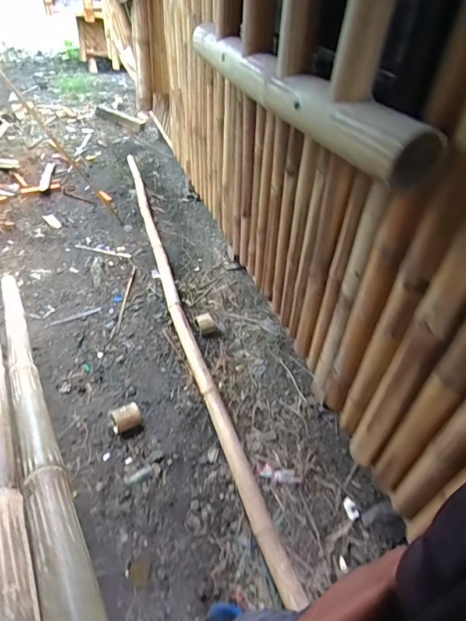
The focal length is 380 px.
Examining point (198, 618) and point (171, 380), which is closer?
point (198, 618)

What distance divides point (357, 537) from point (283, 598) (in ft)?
1.15

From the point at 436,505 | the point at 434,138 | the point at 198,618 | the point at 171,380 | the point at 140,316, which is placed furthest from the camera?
the point at 140,316

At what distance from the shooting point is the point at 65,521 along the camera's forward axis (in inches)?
21.02

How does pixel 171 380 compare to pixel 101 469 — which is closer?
pixel 101 469

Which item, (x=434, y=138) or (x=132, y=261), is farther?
(x=132, y=261)

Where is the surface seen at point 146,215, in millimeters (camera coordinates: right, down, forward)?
(-633, -697, 2807)

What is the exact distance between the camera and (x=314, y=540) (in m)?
1.31

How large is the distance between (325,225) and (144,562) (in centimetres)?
118.3

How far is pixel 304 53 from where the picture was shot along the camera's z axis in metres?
0.58

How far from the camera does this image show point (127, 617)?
1121 mm

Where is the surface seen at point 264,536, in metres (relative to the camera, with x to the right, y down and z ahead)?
(0.102, 0.726, 1.234)

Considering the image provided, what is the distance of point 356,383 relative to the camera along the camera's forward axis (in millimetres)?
709

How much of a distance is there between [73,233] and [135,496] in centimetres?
191.5

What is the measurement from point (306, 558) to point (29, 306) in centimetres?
169.1

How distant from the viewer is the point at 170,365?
1.77 metres

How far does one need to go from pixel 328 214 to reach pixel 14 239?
94.27 inches

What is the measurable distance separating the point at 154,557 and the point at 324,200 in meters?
1.21

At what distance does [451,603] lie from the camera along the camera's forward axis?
21.6cm

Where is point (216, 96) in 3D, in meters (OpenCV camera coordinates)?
(-0.047, -0.631, 1.130)

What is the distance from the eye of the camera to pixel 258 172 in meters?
0.96

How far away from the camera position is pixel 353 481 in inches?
58.49

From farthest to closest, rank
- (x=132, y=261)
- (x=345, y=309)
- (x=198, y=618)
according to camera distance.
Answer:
(x=132, y=261)
(x=198, y=618)
(x=345, y=309)
